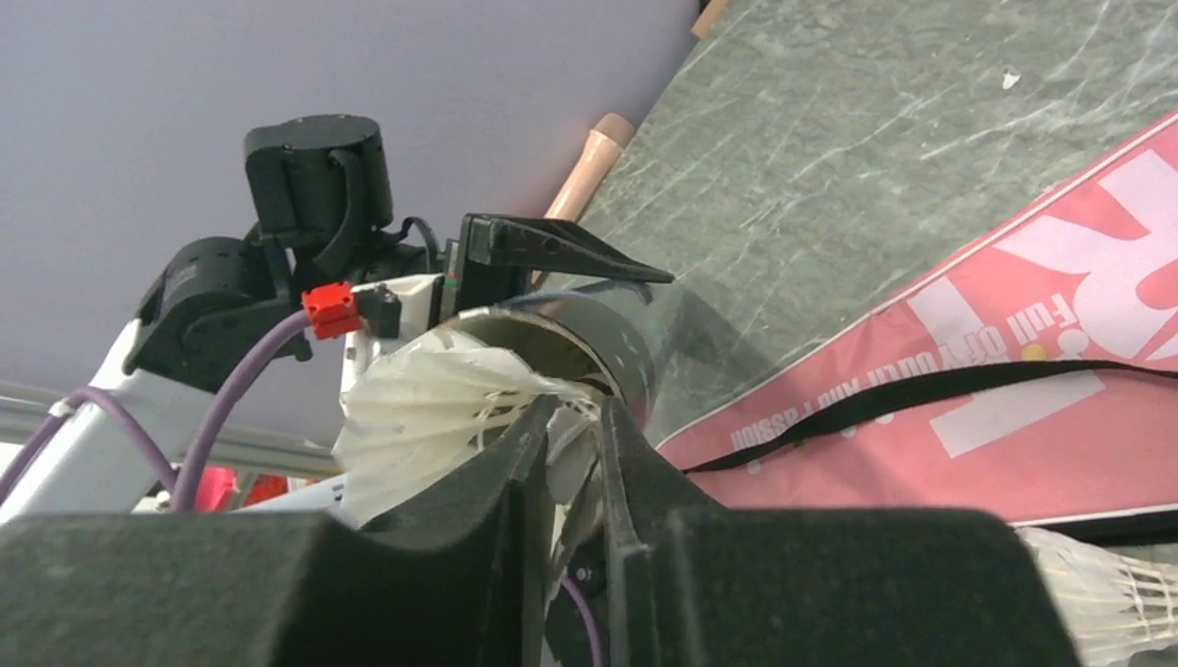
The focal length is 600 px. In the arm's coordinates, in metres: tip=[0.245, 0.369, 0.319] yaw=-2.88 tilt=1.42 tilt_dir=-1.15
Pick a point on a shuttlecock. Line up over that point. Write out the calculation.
Shuttlecock: pixel (1114, 591)
Where the gripper would land: (963, 537)
Error right in the picture: about 0.061 m
Error up in the picture: about -0.032 m
Picture right, in the arm's axes = (cos(yaw), sin(yaw)) = (cos(-2.88), sin(-2.88)) = (-0.966, -0.259)
Picture up, in the arm's axes = (-sin(yaw), cos(yaw)) = (0.259, -0.966)
Move = error right * picture right + error up * picture up = 0.061 * (-0.966, -0.259) + (-0.032) * (0.259, -0.966) = (-0.067, 0.015) m
Target = tip + move = (0.245, 0.369) + (-0.067, 0.015) = (0.178, 0.384) m
Distance to move = sqrt((-0.067)^2 + 0.015^2) = 0.069 m
Already lined up (within 0.02 m)? 0.069 >= 0.02, so no
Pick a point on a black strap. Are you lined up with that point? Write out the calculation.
Black strap: pixel (921, 389)
Where the gripper would land: (963, 537)
Error right in the picture: about 0.000 m
Error up in the picture: about 0.085 m
Picture right, in the arm's axes = (cos(yaw), sin(yaw)) = (cos(-2.88), sin(-2.88)) = (-0.966, -0.259)
Picture up, in the arm's axes = (-sin(yaw), cos(yaw)) = (0.259, -0.966)
Move = error right * picture right + error up * picture up = 0.000 * (-0.966, -0.259) + 0.085 * (0.259, -0.966) = (0.022, -0.082) m
Target = tip + move = (0.245, 0.369) + (0.022, -0.082) = (0.267, 0.287) m
Distance to move = sqrt(0.022^2 + (-0.082)^2) = 0.085 m
Lined up (within 0.02 m)? 0.085 >= 0.02, so no
